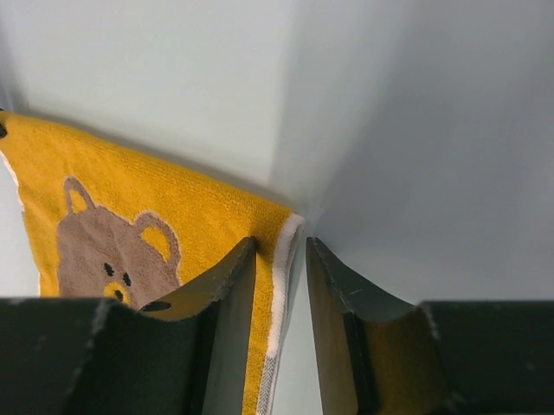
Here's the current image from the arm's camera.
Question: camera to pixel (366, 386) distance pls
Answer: 2.4 inches

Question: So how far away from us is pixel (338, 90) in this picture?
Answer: 5.1 inches

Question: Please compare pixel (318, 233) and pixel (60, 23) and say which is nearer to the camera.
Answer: Pixel (318, 233)

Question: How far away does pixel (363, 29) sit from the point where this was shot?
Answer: 4.7 inches

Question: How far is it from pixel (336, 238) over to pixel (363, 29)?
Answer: 3.3 inches

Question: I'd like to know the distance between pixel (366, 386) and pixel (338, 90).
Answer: 4.1 inches

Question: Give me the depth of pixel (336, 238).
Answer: 5.7 inches

